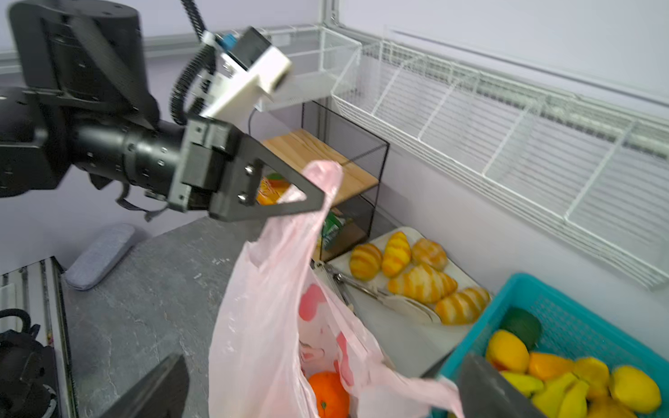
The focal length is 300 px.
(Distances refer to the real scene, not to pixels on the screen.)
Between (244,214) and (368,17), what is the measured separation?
0.63 m

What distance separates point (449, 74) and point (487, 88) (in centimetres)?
7.7

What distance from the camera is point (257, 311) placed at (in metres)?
0.29

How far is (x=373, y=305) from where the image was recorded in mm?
626

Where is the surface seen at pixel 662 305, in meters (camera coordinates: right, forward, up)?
(0.499, 0.490, -0.138)

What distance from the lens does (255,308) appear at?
28.7 cm

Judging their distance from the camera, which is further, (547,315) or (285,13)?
(285,13)

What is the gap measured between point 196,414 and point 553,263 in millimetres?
661

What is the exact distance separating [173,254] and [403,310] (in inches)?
20.26

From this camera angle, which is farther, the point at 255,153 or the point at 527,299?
the point at 527,299

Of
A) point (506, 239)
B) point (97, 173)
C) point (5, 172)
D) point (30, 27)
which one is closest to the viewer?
point (30, 27)

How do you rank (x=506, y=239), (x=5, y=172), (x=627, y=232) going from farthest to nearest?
1. (x=506, y=239)
2. (x=627, y=232)
3. (x=5, y=172)

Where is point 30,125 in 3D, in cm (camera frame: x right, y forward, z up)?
(-22.1, 20.9, 5.7)

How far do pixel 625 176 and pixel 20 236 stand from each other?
1068 mm

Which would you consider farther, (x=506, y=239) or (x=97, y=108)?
(x=506, y=239)

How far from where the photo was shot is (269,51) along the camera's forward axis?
0.797 feet

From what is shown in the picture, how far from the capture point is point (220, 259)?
0.69 meters

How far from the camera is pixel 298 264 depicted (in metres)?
0.26

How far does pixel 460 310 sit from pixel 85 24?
2.135 feet

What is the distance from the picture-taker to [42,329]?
53.3 cm

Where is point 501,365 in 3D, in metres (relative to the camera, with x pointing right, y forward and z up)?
(0.273, 0.522, -0.240)

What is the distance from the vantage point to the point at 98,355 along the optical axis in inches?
20.18

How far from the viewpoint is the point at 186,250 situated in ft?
2.28
